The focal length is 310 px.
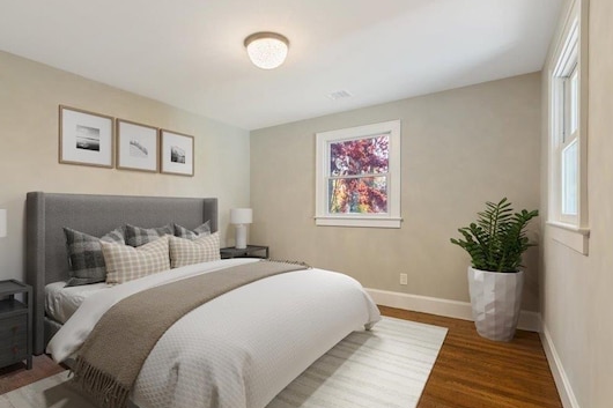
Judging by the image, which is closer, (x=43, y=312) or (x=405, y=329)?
(x=43, y=312)

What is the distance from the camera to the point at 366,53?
2.68 metres

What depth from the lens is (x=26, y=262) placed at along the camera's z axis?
2480 millimetres

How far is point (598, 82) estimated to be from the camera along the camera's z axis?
1.48 metres

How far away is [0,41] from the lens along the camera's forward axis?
2.29 meters

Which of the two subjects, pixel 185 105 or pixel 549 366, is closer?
pixel 549 366

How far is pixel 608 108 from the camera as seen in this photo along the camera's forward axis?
4.38 feet

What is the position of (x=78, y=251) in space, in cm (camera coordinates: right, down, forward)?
(-192, 40, 249)

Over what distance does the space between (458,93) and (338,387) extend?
311 cm

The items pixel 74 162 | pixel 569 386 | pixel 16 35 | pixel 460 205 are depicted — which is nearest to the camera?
pixel 569 386

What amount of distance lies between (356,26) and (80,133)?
105 inches

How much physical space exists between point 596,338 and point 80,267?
10.8 ft

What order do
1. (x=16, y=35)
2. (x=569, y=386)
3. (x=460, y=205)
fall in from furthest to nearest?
1. (x=460, y=205)
2. (x=16, y=35)
3. (x=569, y=386)

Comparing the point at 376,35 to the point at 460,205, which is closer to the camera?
the point at 376,35

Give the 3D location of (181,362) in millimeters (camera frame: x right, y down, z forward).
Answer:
(-555, 698, 1317)

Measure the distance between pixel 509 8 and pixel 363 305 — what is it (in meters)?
2.34

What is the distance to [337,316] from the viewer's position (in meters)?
2.23

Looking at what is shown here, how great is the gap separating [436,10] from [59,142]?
3235mm

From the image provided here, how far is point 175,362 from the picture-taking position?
1335mm

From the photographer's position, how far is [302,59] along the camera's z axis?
8.98 ft

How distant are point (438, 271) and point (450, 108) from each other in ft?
5.80

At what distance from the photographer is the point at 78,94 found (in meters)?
2.88

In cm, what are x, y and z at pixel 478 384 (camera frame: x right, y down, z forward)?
(114, 121, 212)
